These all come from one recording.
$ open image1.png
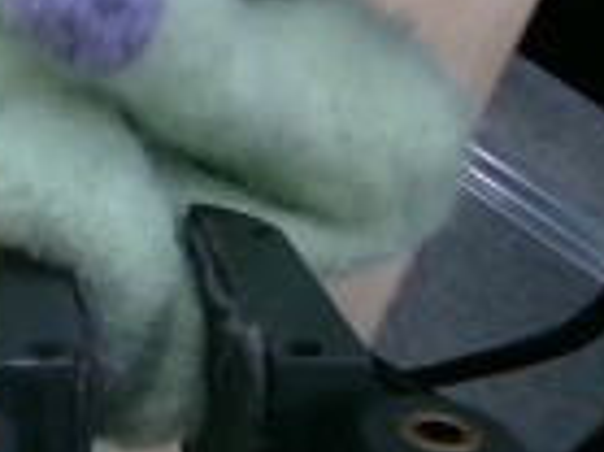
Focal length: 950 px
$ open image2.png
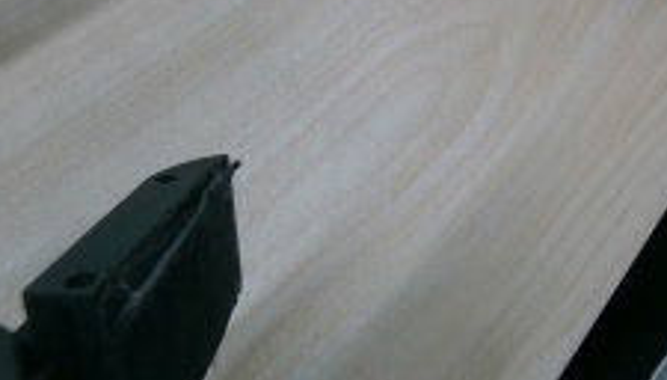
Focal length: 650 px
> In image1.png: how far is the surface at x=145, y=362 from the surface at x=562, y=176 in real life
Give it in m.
about 1.3 m
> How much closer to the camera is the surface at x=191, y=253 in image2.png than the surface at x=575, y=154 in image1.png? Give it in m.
1.3 m
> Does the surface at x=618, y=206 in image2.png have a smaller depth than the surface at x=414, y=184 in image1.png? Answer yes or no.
no
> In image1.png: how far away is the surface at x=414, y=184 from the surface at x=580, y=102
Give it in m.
about 1.4 m
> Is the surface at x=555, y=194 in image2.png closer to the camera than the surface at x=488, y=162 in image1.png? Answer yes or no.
yes
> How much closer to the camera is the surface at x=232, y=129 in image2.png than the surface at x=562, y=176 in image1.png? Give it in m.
1.2 m
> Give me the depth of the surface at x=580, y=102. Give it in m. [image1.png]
about 1.4 m
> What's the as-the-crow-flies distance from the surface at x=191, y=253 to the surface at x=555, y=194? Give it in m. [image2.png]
about 0.1 m
